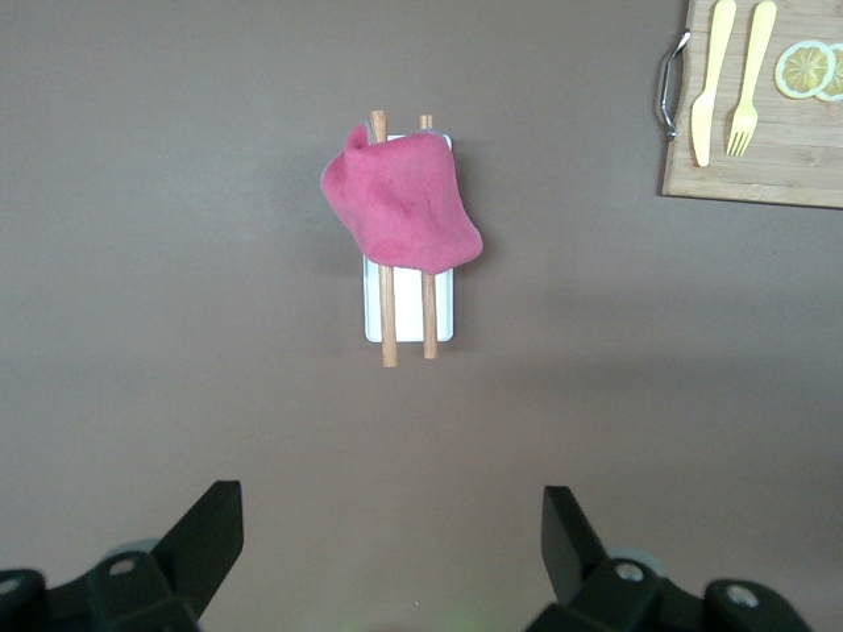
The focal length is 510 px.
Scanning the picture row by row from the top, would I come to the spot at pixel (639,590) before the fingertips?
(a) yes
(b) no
b

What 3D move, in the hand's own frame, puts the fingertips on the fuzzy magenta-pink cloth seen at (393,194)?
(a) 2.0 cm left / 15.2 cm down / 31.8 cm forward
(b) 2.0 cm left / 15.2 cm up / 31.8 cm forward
b

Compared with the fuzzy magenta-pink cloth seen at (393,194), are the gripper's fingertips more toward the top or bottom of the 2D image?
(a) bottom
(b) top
a

